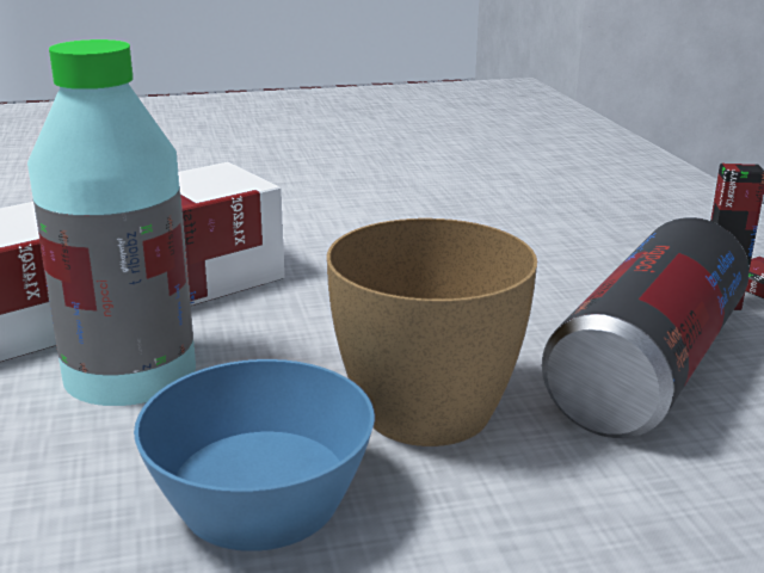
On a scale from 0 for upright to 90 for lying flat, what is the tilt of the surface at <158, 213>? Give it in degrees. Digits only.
0

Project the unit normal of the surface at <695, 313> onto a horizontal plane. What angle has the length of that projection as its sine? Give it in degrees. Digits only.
53

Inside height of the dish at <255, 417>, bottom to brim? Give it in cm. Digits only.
2.6

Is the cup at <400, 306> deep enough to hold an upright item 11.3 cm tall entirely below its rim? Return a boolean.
false

